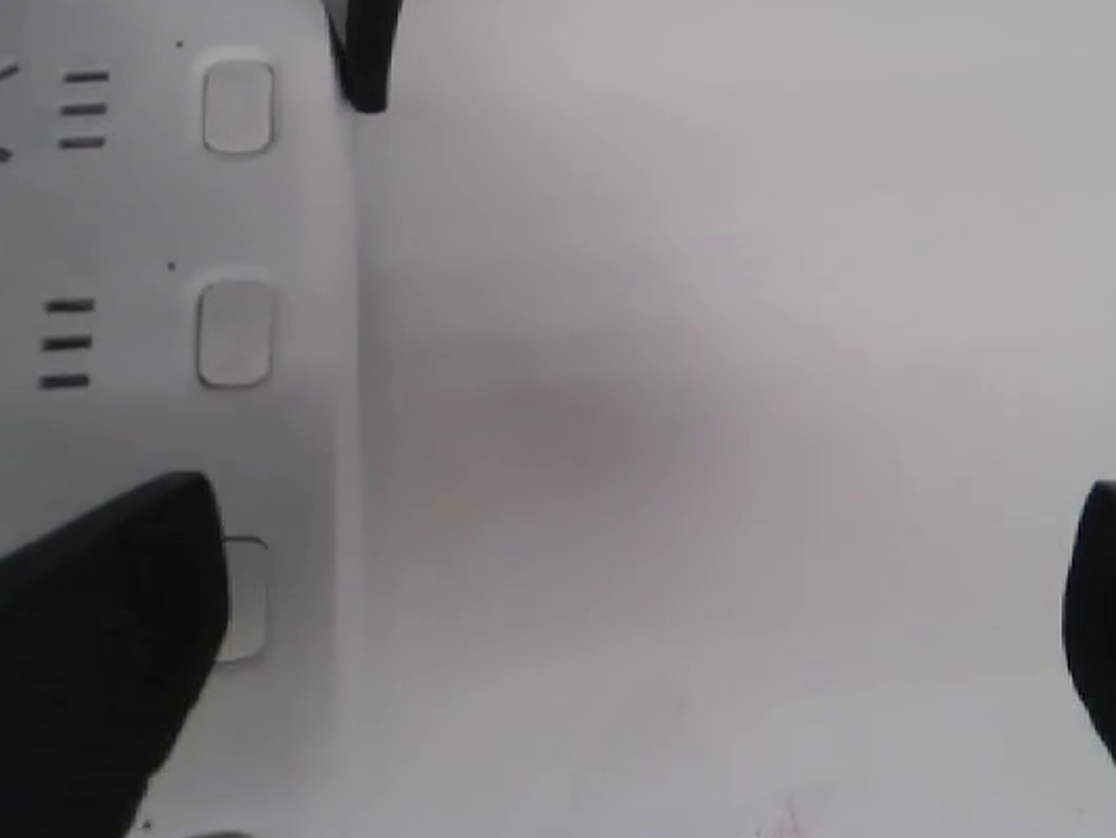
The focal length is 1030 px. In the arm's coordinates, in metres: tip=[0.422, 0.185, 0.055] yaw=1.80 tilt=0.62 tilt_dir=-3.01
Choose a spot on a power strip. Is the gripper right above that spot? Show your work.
Power strip: at (164, 285)
Spot straight below the gripper: (603, 598)
Offset right in the image: about -0.075 m
Offset up in the image: about 0.049 m
Image right, in the arm's axes = (cos(yaw), sin(yaw)) = (cos(1.80), sin(1.80)) = (-0.227, 0.974)
Image up, in the arm's axes = (-sin(yaw), cos(yaw)) = (-0.974, -0.227)
Move = offset right * image right + offset up * image up = -0.075 * (-0.227, 0.974) + 0.049 * (-0.974, -0.227) = (-0.031, -0.084) m
Target = tip + move = (0.422, 0.185) + (-0.031, -0.084) = (0.391, 0.101) m
Length of the move = sqrt((-0.031)^2 + (-0.084)^2) = 0.090 m
Lined up (within 0.02 m)? 0.090 >= 0.02, so no
